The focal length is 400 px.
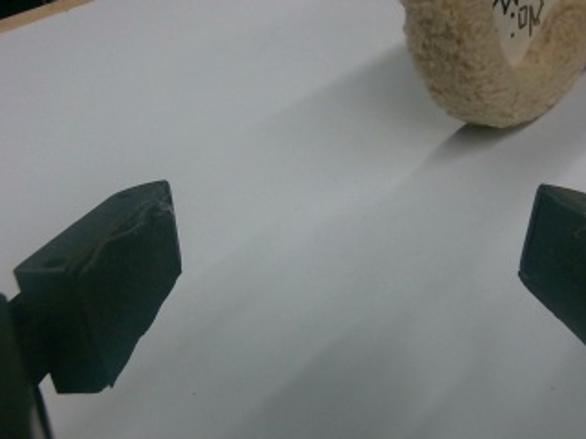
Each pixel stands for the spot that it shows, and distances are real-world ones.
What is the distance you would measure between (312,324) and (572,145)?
0.15m

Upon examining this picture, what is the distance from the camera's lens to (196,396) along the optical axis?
0.414 feet

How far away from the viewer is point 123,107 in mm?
249

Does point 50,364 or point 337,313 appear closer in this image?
point 50,364

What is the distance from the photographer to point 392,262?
150 mm

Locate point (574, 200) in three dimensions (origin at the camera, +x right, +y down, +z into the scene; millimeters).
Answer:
(59, -4, 79)

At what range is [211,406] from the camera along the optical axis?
123 millimetres

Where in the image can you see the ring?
[504,64]

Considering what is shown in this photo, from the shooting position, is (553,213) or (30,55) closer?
(553,213)

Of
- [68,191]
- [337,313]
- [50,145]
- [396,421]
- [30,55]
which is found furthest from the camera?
[30,55]

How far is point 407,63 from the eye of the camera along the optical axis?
0.804 ft

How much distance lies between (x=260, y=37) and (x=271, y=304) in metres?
0.22

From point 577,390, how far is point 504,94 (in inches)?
4.47

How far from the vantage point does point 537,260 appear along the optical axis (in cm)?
8.6

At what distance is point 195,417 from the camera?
0.399ft

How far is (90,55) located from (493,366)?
328mm

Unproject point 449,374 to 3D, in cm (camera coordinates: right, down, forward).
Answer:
(4.9, 4.8, 12.0)

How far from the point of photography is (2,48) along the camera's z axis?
33.3 cm
